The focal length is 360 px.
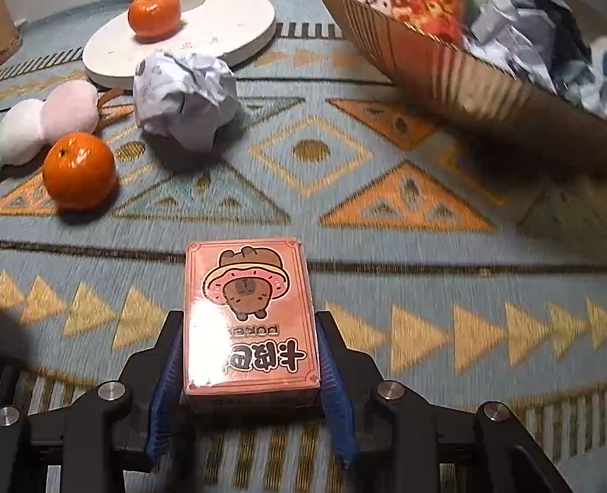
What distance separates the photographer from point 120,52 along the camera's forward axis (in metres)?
0.212

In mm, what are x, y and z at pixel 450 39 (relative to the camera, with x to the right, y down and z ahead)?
(82, -106, 158)

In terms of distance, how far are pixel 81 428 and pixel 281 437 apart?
72mm

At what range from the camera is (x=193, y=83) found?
0.143 metres

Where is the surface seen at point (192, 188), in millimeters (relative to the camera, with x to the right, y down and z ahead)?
(-53, -28, 167)

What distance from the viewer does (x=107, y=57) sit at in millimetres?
208

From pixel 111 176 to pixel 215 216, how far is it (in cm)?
5.6

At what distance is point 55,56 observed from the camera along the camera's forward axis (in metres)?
0.252

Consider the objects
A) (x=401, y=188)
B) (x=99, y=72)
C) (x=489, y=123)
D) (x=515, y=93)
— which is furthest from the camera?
(x=99, y=72)

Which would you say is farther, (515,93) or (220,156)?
(220,156)

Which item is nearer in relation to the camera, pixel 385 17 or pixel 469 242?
pixel 385 17

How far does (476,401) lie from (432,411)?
0.207ft

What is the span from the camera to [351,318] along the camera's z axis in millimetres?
136

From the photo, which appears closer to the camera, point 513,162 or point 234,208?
point 234,208

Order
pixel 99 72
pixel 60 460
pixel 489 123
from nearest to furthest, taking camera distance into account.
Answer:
pixel 60 460 → pixel 489 123 → pixel 99 72

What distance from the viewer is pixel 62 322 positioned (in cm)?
12.9

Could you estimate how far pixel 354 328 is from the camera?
0.135m

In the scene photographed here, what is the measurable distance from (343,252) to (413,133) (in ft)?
0.291

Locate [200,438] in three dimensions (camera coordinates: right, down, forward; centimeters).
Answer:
(-3.4, 6.8, 11.1)

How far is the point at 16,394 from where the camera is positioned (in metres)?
0.110

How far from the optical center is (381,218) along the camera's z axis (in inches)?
6.30

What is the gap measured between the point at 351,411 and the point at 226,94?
0.145 m

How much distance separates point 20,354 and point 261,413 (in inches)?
4.31
